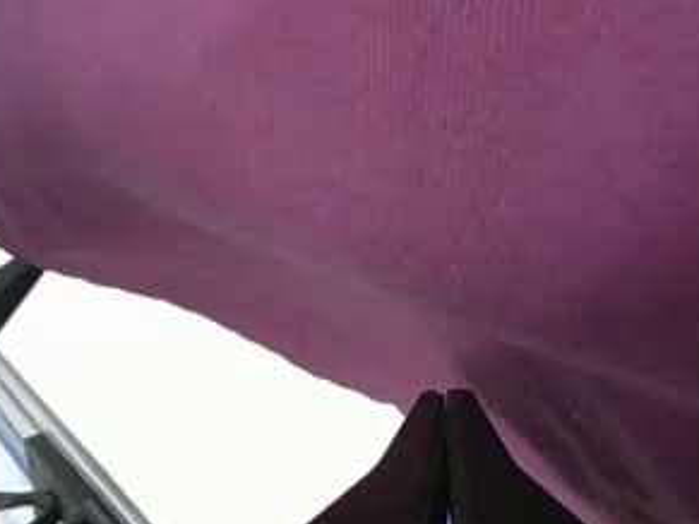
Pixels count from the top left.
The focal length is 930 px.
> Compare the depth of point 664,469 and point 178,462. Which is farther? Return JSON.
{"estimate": "point 178,462"}
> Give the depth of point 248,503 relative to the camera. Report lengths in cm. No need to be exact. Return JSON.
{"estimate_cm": 31}
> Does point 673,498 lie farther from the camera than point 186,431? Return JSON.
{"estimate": false}
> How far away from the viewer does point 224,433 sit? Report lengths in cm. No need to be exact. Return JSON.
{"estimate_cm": 31}
